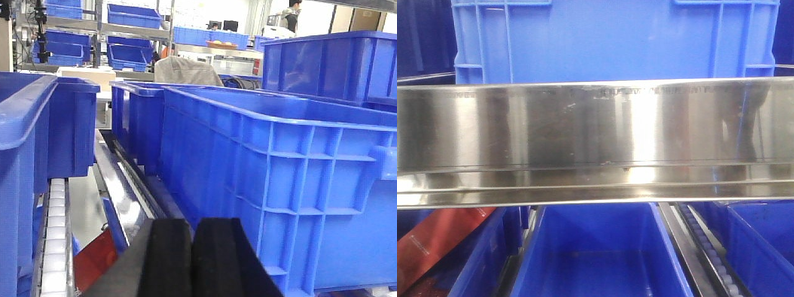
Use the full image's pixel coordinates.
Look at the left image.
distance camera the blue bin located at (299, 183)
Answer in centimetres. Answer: Approximately 31.9 cm.
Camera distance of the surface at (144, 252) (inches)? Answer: Approximately 3.8 in.
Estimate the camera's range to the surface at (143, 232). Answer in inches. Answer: Approximately 4.1 in.
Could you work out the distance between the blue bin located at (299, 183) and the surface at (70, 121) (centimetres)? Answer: Approximately 41.4 cm.
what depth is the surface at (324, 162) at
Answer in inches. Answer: Approximately 12.5 in.
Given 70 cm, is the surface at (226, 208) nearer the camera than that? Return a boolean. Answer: True
